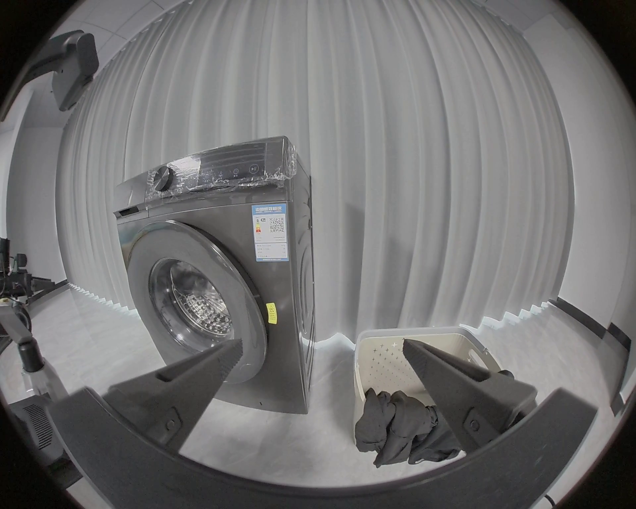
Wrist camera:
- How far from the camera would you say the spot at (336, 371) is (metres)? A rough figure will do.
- About 0.70 m.
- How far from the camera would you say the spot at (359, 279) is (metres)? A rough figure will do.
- About 0.77 m.
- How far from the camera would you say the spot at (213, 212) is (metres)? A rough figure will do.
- About 0.32 m.
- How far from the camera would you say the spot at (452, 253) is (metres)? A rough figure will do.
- About 0.71 m.
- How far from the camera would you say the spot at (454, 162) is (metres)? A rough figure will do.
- About 0.60 m.
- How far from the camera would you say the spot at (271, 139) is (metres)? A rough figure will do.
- About 0.28 m.
